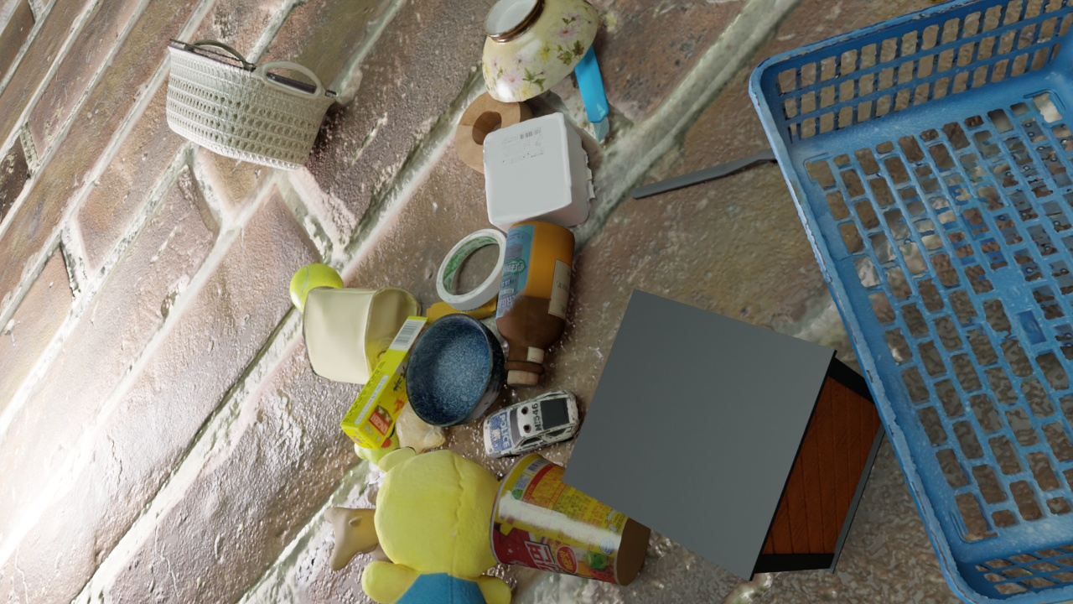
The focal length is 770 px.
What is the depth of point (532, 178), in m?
0.755
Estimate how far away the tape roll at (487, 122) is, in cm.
86.9
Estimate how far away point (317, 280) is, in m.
0.925
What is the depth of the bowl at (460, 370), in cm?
78.4
